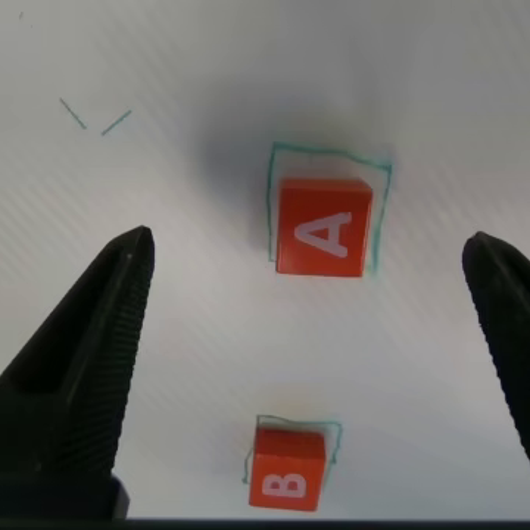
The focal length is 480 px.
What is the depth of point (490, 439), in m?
0.200
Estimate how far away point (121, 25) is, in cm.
14.6
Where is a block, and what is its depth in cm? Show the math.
Location: (323, 225)
Edges: (322, 274), (326, 180)
Apparent span = √((326 - 322)² + (274 - 180)²) = 94 px
Physical span ≈ 3.1 cm
Distance from the camera = focal length × physical span / apparent span = 480 × 3.1 / 94 = 15.8 cm
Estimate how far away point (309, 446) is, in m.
0.196
